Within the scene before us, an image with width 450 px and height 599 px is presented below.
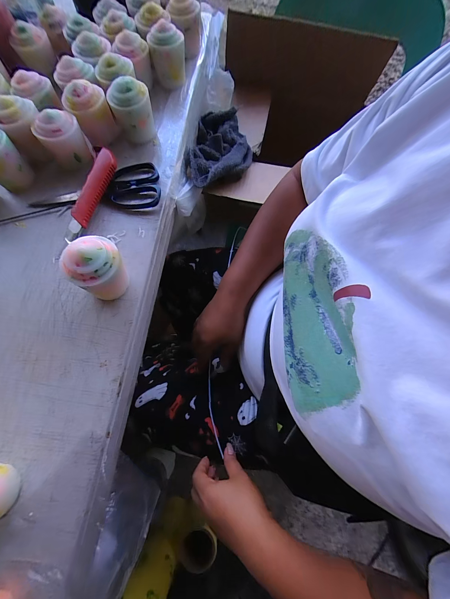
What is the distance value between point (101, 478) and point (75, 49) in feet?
1.893

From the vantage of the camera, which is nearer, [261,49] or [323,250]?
[323,250]

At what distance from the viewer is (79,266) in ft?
0.783

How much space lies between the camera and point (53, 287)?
30.5cm

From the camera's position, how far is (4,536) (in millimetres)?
218

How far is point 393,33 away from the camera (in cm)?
50.2

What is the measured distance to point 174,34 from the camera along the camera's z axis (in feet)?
1.218

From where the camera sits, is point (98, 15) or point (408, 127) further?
point (98, 15)

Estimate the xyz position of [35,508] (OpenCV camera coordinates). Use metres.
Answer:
(-0.178, 0.197, 0.229)

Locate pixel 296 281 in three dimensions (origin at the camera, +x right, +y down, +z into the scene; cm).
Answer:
(6.9, -1.7, 23.4)

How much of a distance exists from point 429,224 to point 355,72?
0.628m

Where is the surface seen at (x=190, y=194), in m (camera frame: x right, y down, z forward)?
(-0.056, -0.171, 0.398)

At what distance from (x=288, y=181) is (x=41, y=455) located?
43.4 centimetres

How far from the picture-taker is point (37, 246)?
0.325 meters

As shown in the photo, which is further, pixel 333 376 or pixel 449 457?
pixel 333 376

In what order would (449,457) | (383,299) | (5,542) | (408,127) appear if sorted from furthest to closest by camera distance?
(5,542), (408,127), (383,299), (449,457)

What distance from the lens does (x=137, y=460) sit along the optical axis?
66.7 centimetres

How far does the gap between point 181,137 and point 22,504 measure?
0.500 meters

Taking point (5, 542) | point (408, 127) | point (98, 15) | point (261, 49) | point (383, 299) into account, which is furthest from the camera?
point (261, 49)

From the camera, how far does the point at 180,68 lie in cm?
40.8

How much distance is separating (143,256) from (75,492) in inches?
10.42

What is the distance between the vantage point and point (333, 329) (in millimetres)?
196

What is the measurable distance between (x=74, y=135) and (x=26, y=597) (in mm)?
489
